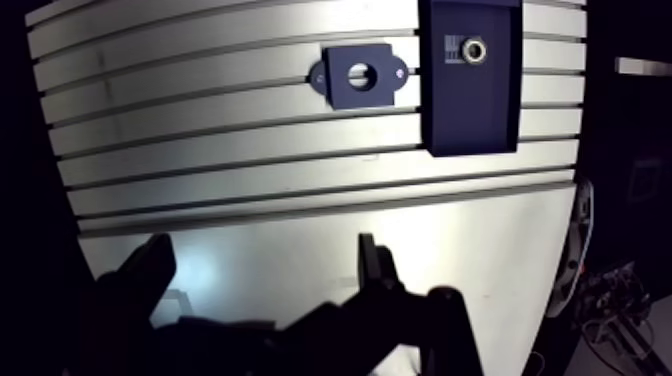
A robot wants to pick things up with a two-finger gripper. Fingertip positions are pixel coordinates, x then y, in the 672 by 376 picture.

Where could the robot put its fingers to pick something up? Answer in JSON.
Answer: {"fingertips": [[347, 39], [353, 112]]}

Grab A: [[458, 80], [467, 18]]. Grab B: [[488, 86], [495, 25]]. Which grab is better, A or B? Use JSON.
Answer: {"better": "A", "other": "misses"}

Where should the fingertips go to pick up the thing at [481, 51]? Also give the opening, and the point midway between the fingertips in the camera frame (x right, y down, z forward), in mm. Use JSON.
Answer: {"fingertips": [[471, 72], [474, 28]], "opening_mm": 58, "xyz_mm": [178, -187, 437]}

